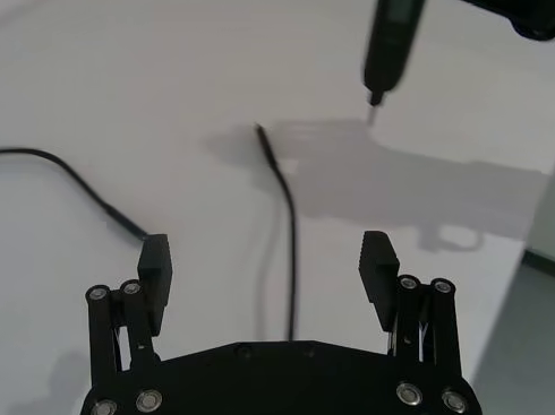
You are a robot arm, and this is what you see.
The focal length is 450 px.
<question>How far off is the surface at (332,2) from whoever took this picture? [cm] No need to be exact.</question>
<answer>48 cm</answer>
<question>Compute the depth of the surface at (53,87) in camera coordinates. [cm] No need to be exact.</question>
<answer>37 cm</answer>
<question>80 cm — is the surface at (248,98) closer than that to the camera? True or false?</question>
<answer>True</answer>
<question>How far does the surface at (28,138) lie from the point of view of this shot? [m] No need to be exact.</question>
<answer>0.33 m</answer>
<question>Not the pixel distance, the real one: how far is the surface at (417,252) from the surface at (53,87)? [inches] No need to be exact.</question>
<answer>13 in</answer>
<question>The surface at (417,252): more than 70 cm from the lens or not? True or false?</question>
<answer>False</answer>
